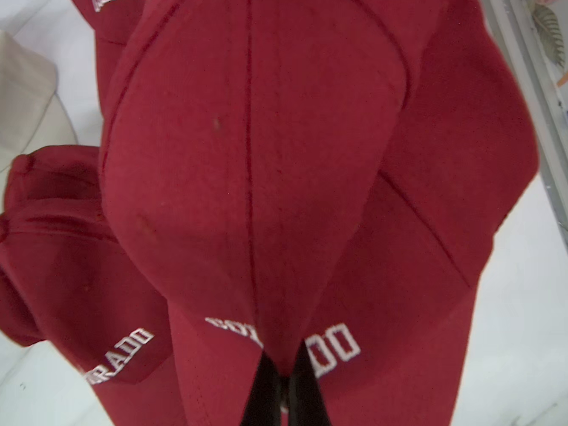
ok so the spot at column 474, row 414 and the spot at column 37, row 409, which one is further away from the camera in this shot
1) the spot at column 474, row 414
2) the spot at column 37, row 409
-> 2
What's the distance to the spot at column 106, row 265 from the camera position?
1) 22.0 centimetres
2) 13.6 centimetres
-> 1
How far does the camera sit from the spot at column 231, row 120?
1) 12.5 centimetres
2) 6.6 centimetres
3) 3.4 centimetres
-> 2
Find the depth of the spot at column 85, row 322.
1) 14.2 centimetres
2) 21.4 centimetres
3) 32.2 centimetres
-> 2
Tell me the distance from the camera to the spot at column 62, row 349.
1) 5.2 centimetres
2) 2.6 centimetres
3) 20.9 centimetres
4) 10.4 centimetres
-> 3
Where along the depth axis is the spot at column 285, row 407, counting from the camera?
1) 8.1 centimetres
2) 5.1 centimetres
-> 1
